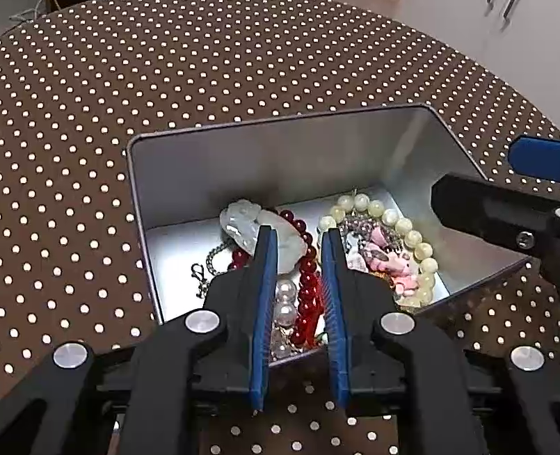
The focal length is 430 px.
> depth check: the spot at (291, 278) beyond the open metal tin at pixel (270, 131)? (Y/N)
Y
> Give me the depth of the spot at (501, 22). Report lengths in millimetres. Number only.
882
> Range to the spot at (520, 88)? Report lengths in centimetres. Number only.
89.7
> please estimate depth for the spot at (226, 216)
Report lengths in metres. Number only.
0.198
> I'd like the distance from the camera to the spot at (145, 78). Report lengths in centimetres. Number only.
26.5
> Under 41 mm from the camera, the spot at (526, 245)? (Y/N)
N
